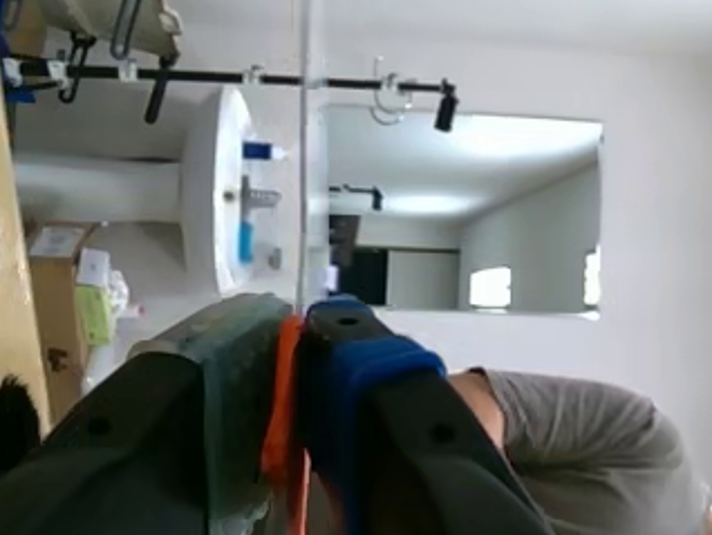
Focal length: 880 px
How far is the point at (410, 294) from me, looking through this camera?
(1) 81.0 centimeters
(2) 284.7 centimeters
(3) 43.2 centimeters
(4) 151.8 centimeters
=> 2
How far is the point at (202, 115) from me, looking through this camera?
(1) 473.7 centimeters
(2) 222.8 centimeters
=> 2
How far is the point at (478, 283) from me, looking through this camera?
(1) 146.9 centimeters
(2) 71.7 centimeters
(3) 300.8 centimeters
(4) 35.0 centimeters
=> 3
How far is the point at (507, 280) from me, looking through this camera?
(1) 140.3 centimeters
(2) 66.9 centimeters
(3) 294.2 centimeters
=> 3
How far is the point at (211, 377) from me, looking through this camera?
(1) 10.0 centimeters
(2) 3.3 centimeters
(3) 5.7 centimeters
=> 1
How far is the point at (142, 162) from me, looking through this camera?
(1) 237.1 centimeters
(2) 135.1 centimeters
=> 1
